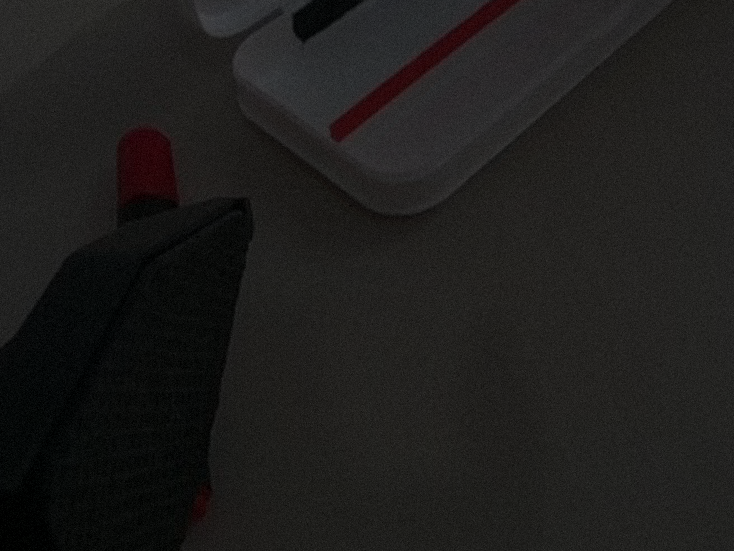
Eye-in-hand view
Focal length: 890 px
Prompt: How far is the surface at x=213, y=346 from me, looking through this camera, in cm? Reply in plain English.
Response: Roughly 9.4 centimetres.

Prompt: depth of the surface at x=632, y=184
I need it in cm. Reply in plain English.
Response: About 24.4 centimetres from the camera.

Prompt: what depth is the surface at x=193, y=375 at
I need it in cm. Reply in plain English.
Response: Somewhere near 8.8 centimetres.

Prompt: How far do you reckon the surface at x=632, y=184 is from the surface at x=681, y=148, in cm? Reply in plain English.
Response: Close to 2.0 centimetres.

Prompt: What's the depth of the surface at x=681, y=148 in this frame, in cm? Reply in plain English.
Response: Roughly 24.7 centimetres from the viewpoint.

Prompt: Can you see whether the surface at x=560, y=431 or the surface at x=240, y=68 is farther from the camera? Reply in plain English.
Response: The farther one is the surface at x=240, y=68.

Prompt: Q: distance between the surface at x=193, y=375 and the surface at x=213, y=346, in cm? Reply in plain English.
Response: Approximately 0.6 centimetres.

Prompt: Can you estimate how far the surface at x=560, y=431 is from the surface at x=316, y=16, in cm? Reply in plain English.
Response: About 15.9 centimetres.

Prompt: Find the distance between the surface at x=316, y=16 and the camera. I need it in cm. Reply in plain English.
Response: Depth: 29.1 centimetres.

